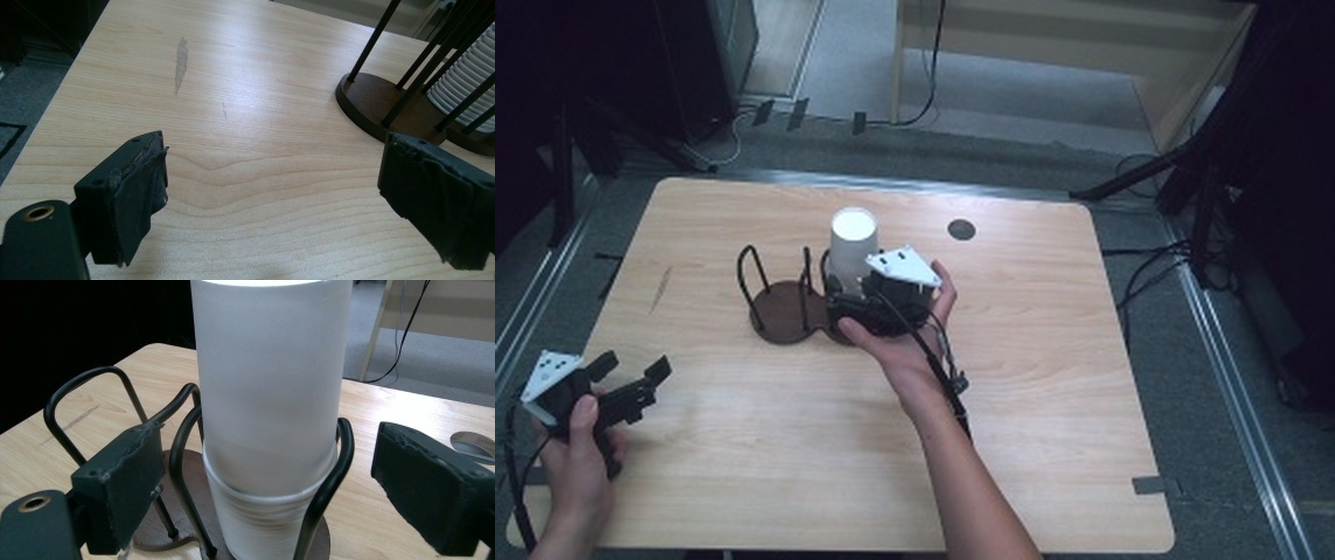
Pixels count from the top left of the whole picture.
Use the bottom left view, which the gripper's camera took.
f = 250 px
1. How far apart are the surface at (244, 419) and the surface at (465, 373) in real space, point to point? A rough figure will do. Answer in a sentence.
The 3D distance between the surface at (244, 419) and the surface at (465, 373) comes to 196 cm.
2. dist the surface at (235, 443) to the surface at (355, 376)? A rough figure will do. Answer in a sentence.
Going straight from the surface at (235, 443) to the surface at (355, 376) covers 163 cm.
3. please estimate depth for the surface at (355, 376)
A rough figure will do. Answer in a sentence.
The camera's distance to the surface at (355, 376) comes out to 156 cm.
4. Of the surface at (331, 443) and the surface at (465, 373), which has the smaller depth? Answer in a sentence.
Comparing the surface at (331, 443) with the surface at (465, 373), the nearer to the camera is the surface at (331, 443).
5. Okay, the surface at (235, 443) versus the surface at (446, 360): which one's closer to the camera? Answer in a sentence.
Comparing how far the surface at (235, 443) and the surface at (446, 360) are from the camera, the nearer is the surface at (235, 443).
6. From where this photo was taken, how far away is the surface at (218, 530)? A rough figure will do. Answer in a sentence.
Looking through the camera, the surface at (218, 530) is about 21 cm away.
